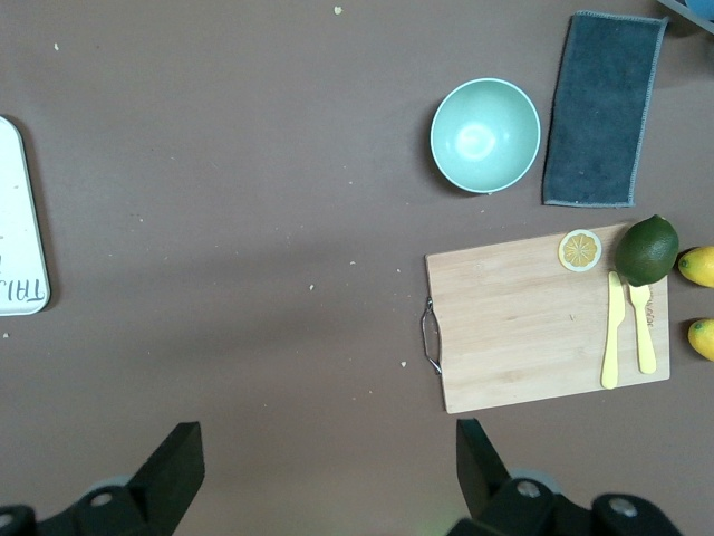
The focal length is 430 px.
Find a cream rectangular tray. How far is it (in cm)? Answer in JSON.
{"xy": [17, 223], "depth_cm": 57.7}
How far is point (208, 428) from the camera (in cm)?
63.6
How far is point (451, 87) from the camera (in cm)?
55.1
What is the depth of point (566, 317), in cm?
59.7
